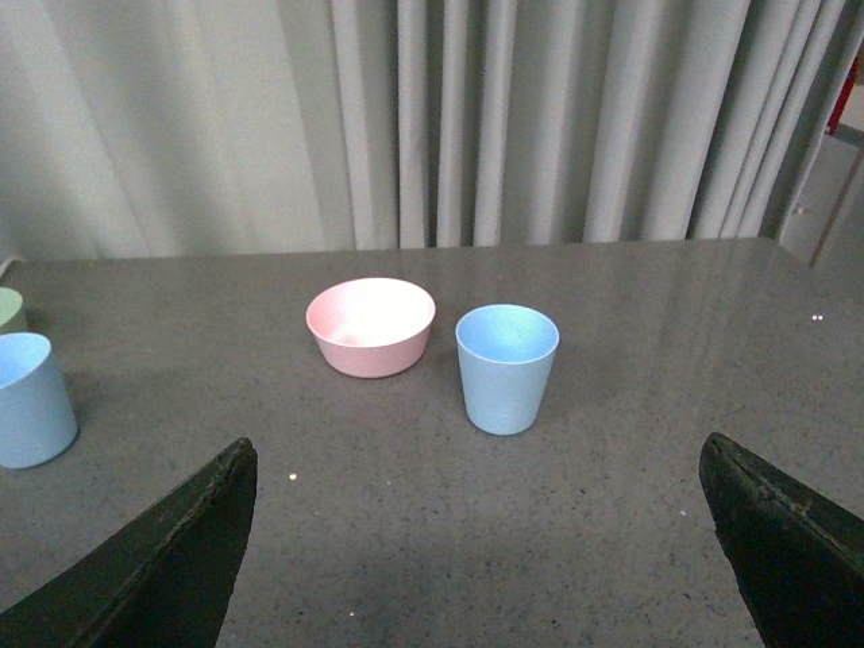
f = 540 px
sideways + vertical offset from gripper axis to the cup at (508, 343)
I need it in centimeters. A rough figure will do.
5 right, then 16 down
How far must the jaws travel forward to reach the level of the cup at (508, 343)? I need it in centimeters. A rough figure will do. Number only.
31
